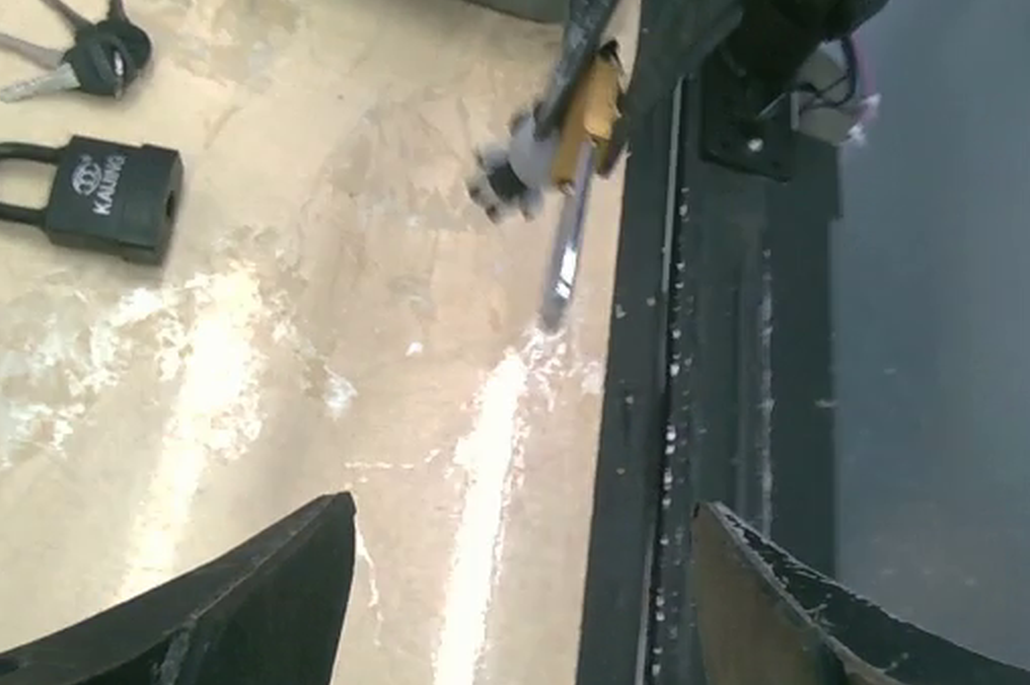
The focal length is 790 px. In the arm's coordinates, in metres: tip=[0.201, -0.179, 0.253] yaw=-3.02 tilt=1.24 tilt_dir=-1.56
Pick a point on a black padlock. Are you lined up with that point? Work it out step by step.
Black padlock: pixel (116, 193)
Spot straight below the gripper: (376, 632)
Gap right in the image ≈ -0.138 m
Gap up in the image ≈ 0.186 m
Image right, in the arm's axes = (cos(yaw), sin(yaw)) = (cos(-3.02), sin(-3.02)) = (-0.993, -0.121)
Image up, in the arm's axes = (-sin(yaw), cos(yaw)) = (0.121, -0.993)
Move = gap right × image right + gap up × image up = -0.138 × (-0.993, -0.121) + 0.186 × (0.121, -0.993) = (0.160, -0.168) m
New position = tip + move = (0.201, -0.179) + (0.160, -0.168) = (0.361, -0.347) m
Length of the move = √(0.160² + (-0.168)²) = 0.232 m
Lined up (within 0.02 m)? 0.232 ≥ 0.02, so no
